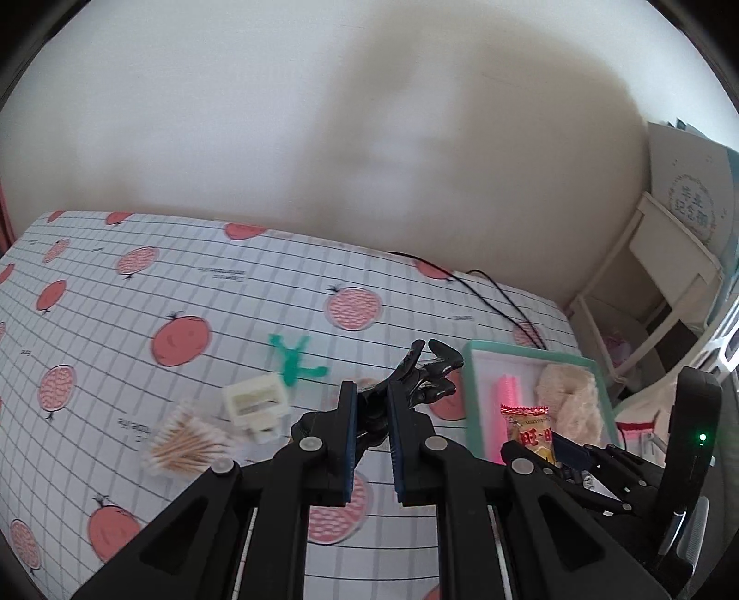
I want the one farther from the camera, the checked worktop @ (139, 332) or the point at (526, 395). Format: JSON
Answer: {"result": "point at (526, 395)"}
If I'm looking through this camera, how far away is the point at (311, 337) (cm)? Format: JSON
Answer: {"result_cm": 26.9}
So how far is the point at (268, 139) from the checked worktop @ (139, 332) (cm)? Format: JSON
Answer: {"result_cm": 29.3}
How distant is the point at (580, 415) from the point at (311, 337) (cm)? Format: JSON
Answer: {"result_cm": 30.4}
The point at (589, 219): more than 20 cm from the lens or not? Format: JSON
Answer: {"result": true}
